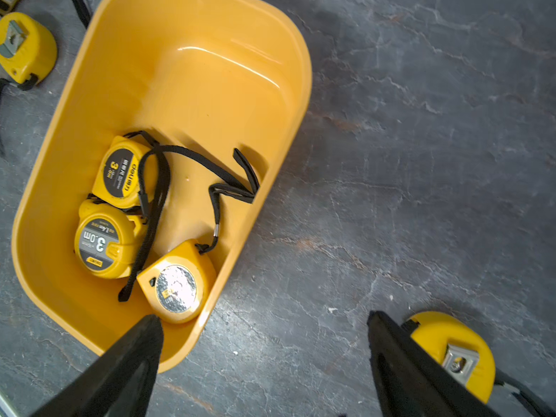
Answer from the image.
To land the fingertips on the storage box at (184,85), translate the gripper 7.6 cm left, 7.7 cm up and 18.4 cm forward.
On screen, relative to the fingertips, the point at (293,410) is lower.
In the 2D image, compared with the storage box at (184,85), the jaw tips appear lower.
